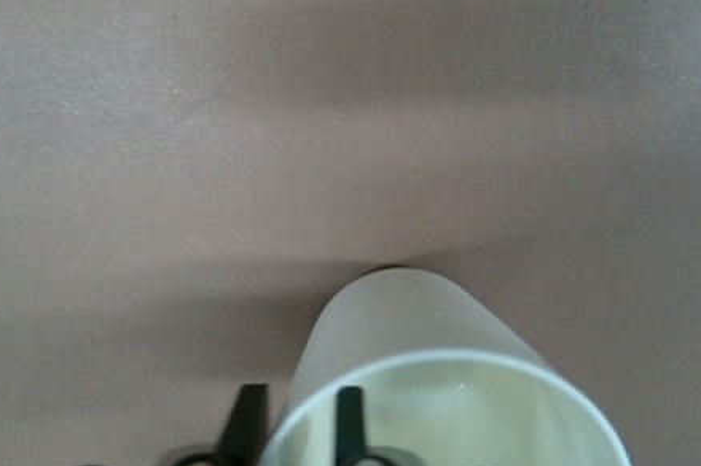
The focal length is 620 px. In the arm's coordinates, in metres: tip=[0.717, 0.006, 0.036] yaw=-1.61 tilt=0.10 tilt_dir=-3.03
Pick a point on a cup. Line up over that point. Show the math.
Cup: pixel (462, 395)
Going straight down, the gripper lands at: (299, 443)
Error right in the image ≈ 0.051 m
Error up in the image ≈ -0.006 m (measured in the arm's xy plane; from this camera angle, the point appears above the landing spot)
Image right, in the arm's axes = (cos(yaw), sin(yaw)) = (cos(-1.61), sin(-1.61)) = (-0.039, -0.999)
Image up, in the arm's axes = (-sin(yaw), cos(yaw)) = (0.999, -0.039)
Move = error right · image right + error up · image up = 0.051 · (-0.039, -0.999) + (-0.006) · (0.999, -0.039) = (-0.008, -0.051) m
New position = tip + move = (0.717, 0.006) + (-0.008, -0.051) = (0.709, -0.045) m
Length of the move = √((-0.008)² + (-0.051)²) = 0.052 m
Lined up before moving (within 0.02 m)? 0.052 ≥ 0.02, so no
